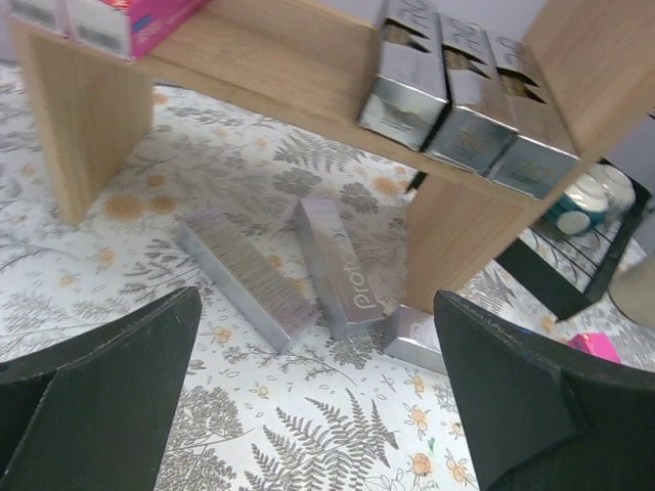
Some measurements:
point <639, 127> depth estimate: 76.5cm
3D distance between point <560, 186> and point <598, 256>: 43.5cm
estimated depth of point <127, 339>: 9.6cm
nearer to lens (point <473, 177> / point <56, 392>): point <56, 392>
